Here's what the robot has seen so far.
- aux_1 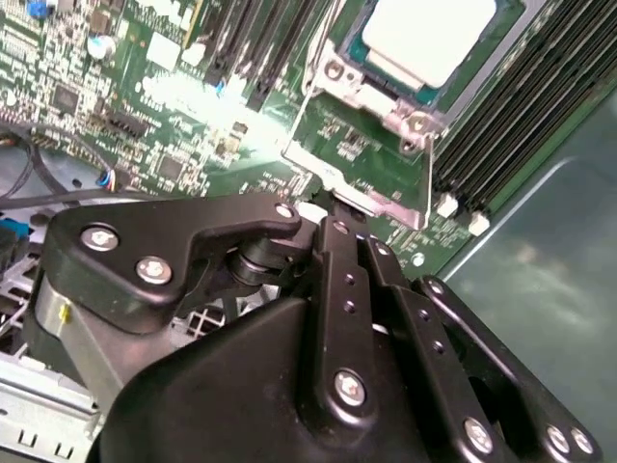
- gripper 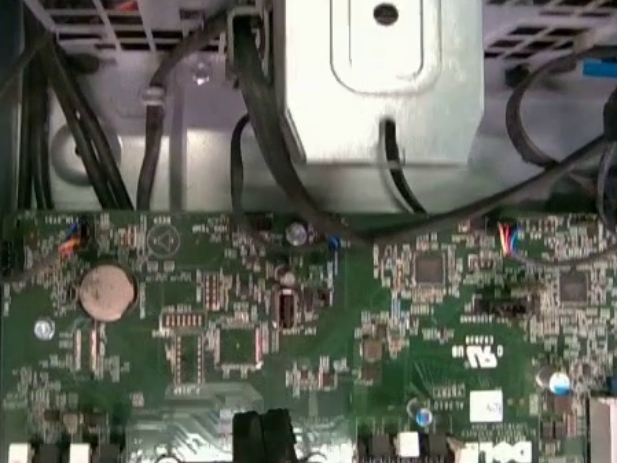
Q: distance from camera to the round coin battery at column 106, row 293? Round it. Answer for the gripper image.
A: About 20 centimeters
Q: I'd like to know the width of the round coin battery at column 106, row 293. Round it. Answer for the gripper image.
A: About 2 centimeters
